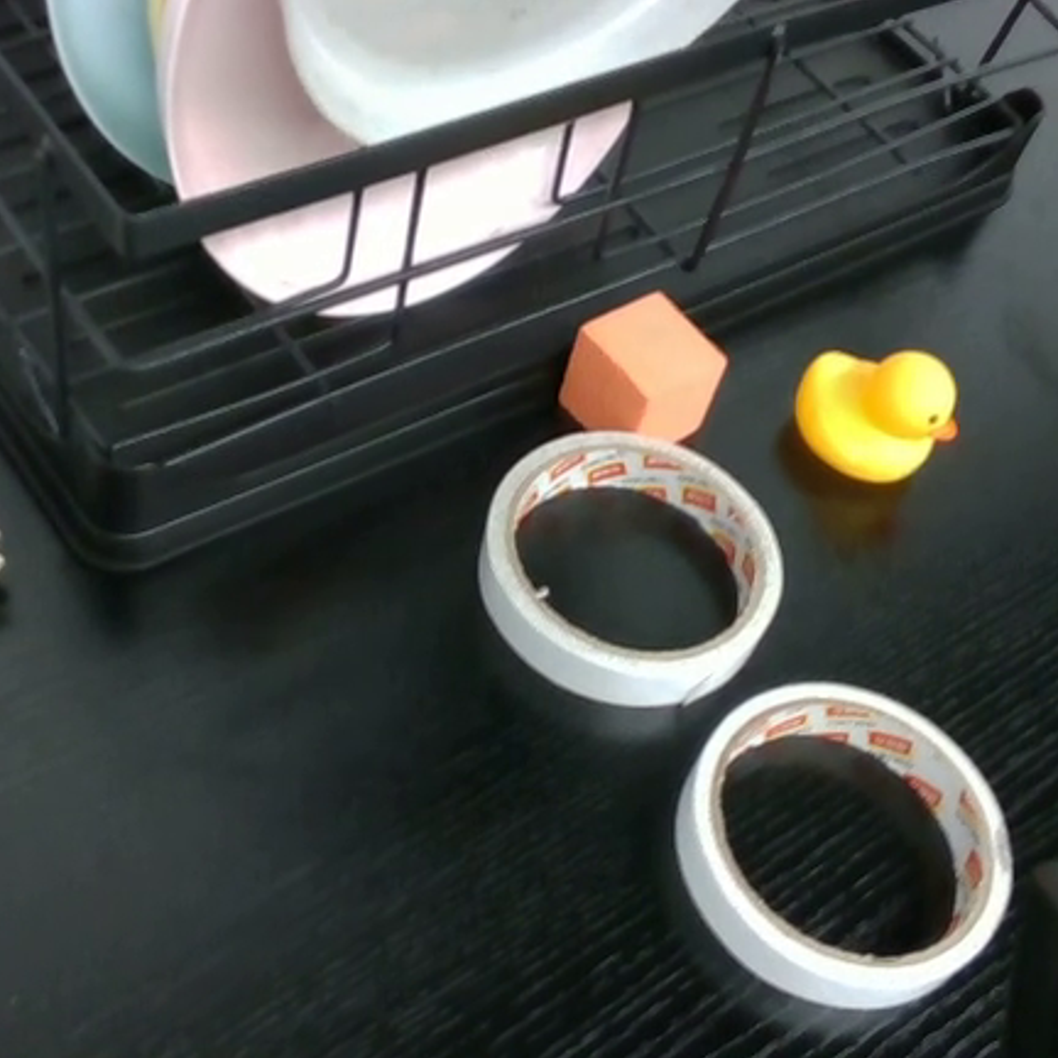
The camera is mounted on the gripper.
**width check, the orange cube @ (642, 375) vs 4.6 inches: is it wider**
no

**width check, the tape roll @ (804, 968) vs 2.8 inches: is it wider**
yes

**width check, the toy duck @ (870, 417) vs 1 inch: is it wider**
yes

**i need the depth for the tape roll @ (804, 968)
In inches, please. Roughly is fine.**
Roughly 15 inches.

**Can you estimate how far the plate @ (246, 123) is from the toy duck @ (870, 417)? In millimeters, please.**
Looks like 227 millimeters.

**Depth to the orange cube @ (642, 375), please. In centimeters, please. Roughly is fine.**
About 49 centimeters.

